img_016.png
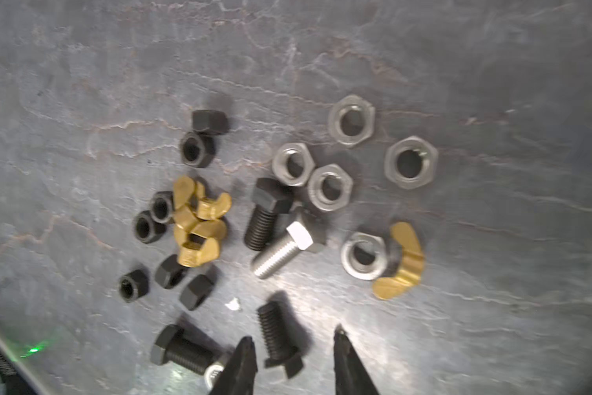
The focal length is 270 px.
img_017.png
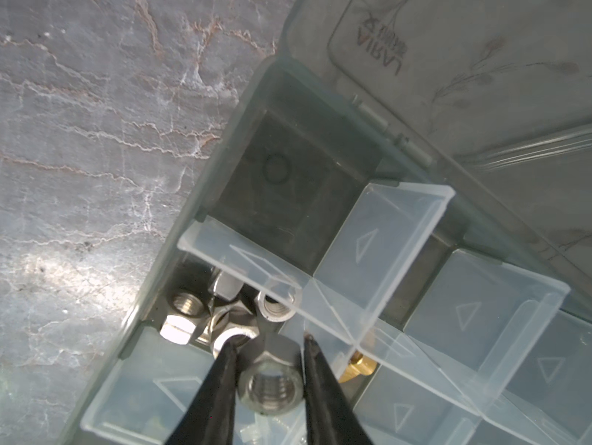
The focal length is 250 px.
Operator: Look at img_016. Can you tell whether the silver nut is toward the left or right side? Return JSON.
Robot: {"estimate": "right"}
